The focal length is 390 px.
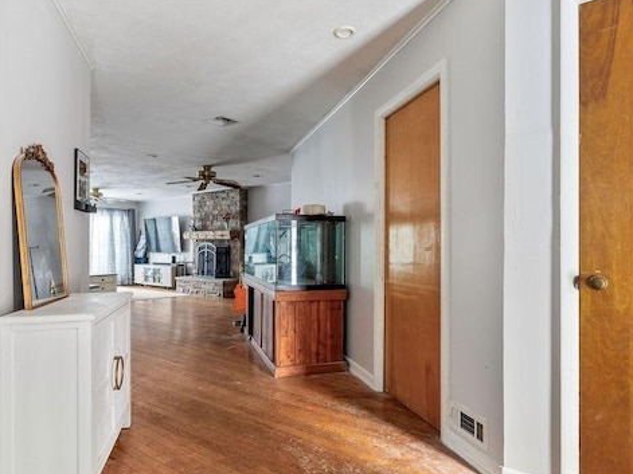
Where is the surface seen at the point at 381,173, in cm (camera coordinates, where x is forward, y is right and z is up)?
(302, 48, 47)

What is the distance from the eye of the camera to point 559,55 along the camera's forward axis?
5.62ft

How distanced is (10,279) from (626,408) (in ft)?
8.33

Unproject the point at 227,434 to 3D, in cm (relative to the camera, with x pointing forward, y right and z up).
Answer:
(221, -51, -114)

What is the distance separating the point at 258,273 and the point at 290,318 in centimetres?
99

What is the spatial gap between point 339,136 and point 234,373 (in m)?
2.38

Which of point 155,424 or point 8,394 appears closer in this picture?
point 8,394

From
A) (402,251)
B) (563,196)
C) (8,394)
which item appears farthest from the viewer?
(402,251)

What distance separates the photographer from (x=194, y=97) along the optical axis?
350cm

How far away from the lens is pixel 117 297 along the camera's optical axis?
203 cm

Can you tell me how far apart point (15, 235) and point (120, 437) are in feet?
4.16

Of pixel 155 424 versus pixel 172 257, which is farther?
pixel 172 257

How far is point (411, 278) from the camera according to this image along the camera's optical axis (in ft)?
8.68

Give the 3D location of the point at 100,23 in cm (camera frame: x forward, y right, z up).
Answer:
(231, -127, 125)

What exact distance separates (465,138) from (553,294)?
34.6 inches

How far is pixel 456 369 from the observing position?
2107 millimetres

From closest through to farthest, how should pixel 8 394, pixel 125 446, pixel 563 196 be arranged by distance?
1. pixel 8 394
2. pixel 563 196
3. pixel 125 446

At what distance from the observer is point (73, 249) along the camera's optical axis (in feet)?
8.00

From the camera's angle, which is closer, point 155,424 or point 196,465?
point 196,465

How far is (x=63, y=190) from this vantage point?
7.44 feet

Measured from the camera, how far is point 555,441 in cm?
167

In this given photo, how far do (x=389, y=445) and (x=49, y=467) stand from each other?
5.23 ft

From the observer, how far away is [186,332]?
16.3ft
